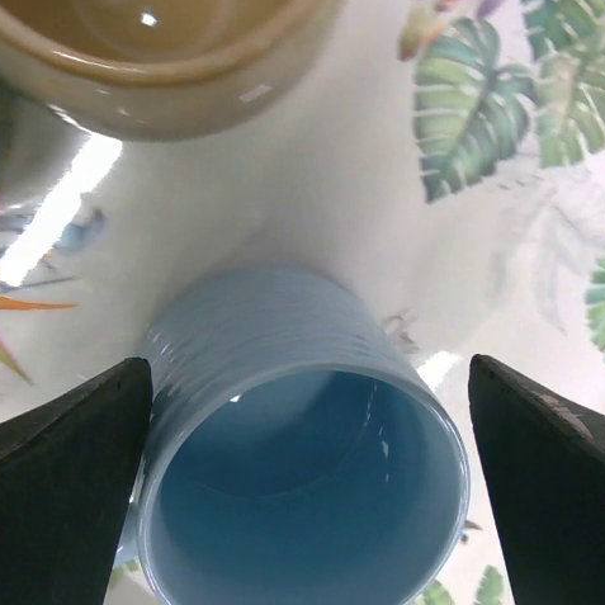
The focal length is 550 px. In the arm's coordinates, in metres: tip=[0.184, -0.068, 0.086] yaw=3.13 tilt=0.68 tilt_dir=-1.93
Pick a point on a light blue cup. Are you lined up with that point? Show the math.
Light blue cup: pixel (303, 491)
Where the gripper would land if lowered straight down: (260, 306)
Gap right in the image ~ 0.009 m
Gap up in the image ~ -0.063 m
Image right, in the arm's axes = (cos(yaw), sin(yaw)) = (cos(3.13), sin(3.13)) = (-1.000, 0.012)
Image up, in the arm's axes = (-sin(yaw), cos(yaw)) = (-0.012, -1.000)
Move = gap right * image right + gap up * image up = 0.009 * (-1.000, 0.012) + (-0.063) * (-0.012, -1.000) = (-0.008, 0.063) m
Goal = tip + move = (0.184, -0.068) + (-0.008, 0.063) = (0.176, -0.005) m
Distance to move = sqrt((-0.008)**2 + 0.063**2) = 0.064 m
Lined up (within 0.02 m)? 0.064 >= 0.02, so no
